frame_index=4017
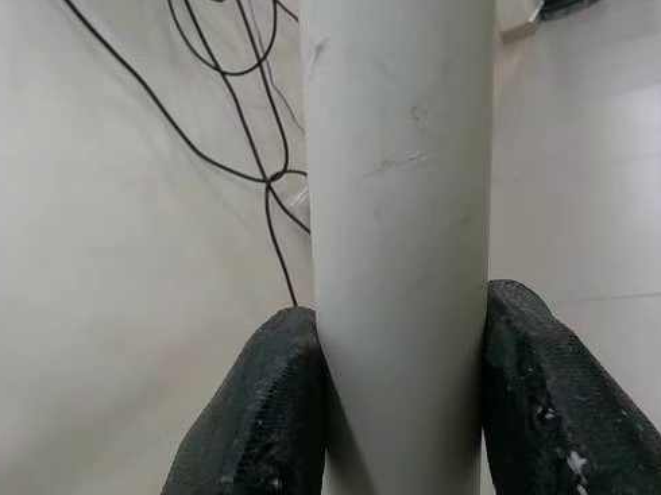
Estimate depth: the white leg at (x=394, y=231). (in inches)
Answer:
2.9 inches.
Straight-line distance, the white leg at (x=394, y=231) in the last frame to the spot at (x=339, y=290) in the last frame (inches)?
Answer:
0.5 inches.
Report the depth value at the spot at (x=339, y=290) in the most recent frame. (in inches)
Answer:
3.1 inches.
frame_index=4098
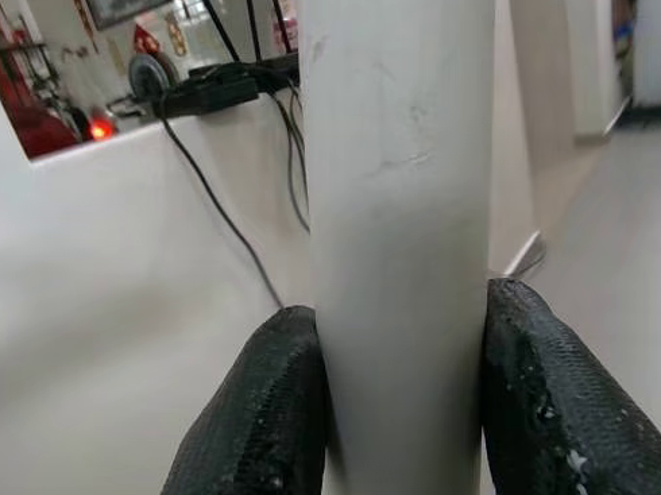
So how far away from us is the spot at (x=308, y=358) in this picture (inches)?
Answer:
3.2 inches.
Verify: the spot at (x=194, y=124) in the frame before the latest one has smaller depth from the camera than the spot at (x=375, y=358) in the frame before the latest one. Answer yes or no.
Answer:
No.
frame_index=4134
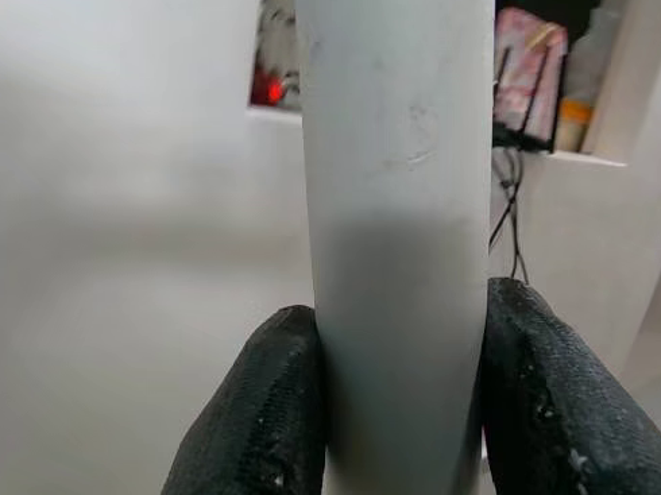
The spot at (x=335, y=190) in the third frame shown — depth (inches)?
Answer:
3.0 inches.
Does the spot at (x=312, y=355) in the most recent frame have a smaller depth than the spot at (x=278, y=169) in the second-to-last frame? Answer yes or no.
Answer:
Yes.
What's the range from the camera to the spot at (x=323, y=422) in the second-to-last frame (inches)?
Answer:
3.3 inches.
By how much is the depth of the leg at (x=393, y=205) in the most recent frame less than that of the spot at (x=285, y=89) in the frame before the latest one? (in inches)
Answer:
29.3 inches.
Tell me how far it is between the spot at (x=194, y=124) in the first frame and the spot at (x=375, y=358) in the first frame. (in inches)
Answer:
30.2 inches.
